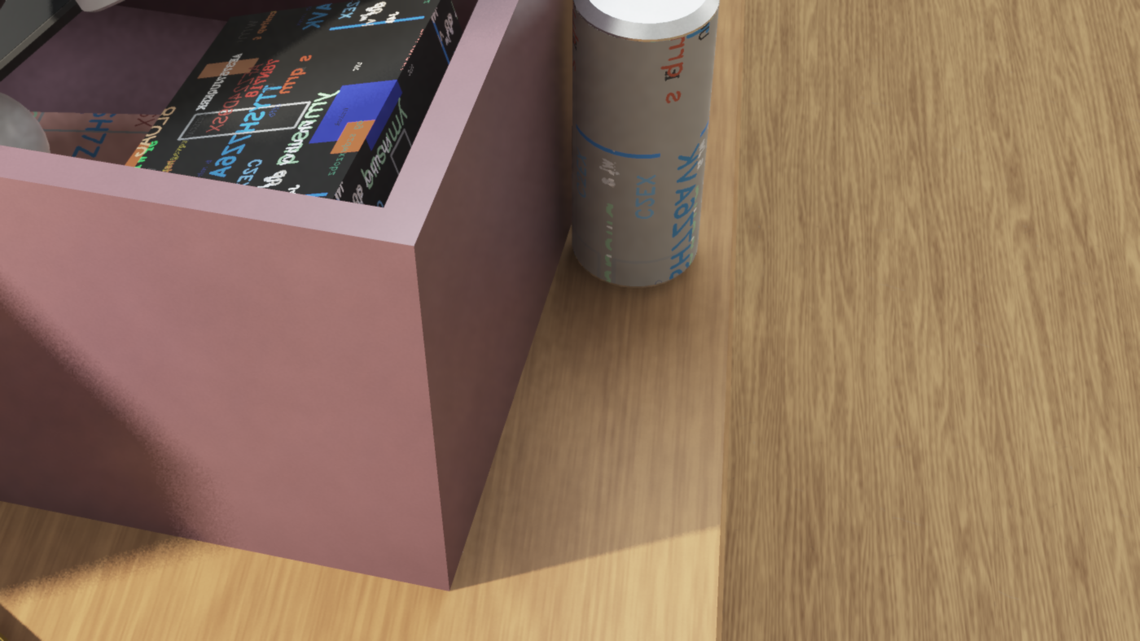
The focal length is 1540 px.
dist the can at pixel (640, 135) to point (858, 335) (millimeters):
1082
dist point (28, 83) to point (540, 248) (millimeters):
284
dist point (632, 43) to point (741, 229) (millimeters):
1192
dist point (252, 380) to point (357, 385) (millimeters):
35
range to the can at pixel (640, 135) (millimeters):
571
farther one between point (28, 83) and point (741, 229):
point (741, 229)
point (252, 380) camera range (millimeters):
474
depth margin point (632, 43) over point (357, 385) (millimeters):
77
